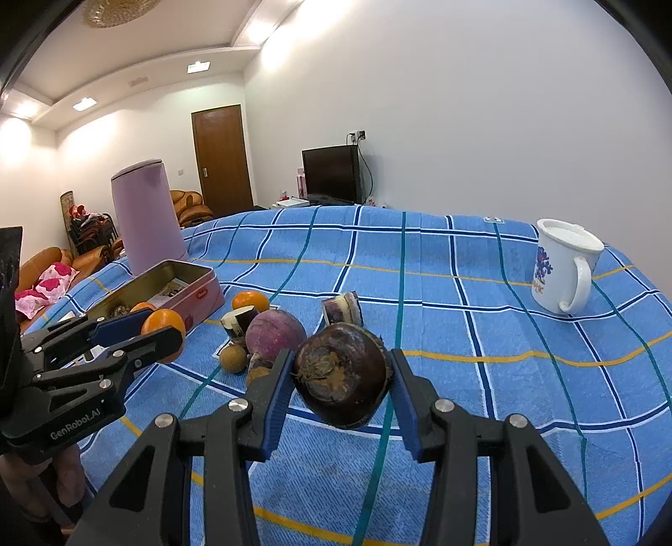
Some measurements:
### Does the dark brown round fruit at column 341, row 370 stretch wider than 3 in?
No

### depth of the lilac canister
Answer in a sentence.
The camera is separated from the lilac canister by 15.1 in.

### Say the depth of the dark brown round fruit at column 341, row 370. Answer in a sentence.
Looking through the camera, the dark brown round fruit at column 341, row 370 is about 3.8 in away.

